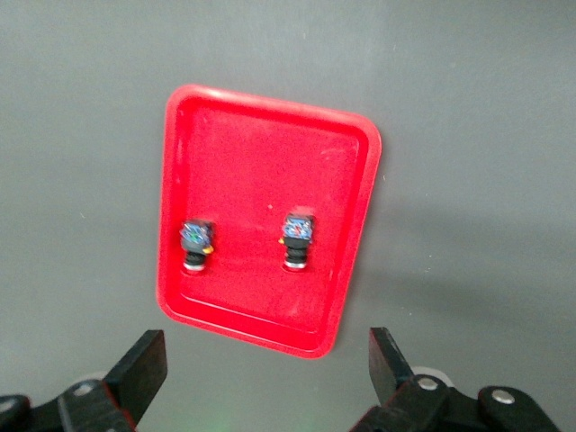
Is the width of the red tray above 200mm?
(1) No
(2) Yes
2
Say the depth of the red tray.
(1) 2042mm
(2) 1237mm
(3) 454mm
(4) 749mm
3
